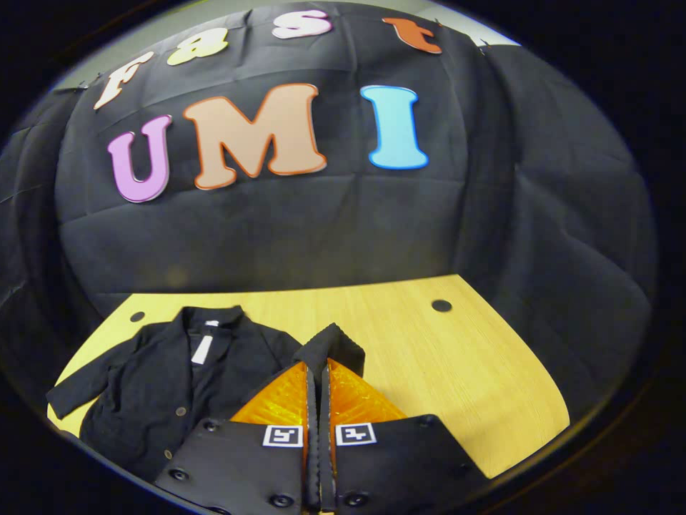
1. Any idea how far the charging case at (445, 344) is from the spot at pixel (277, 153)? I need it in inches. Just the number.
No charging case visible
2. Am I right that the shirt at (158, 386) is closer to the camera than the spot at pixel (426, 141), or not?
Yes
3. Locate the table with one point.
(474, 371)
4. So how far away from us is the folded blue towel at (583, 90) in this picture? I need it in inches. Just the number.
Not in view
